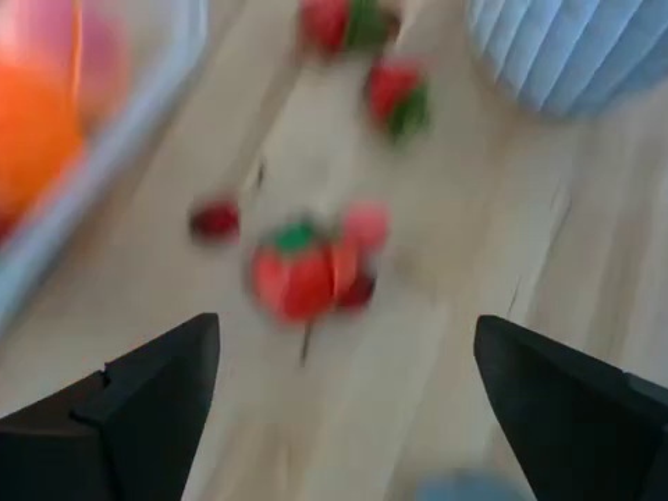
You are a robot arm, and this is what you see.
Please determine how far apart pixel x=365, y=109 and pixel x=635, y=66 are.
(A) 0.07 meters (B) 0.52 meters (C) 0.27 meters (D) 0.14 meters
D
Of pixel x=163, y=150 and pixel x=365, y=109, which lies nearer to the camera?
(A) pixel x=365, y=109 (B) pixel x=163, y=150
B
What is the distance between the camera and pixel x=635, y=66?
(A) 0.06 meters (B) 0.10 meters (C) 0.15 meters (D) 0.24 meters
D
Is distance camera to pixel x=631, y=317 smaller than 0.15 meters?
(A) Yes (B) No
B
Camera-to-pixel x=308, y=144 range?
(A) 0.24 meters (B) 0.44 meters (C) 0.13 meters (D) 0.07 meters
A
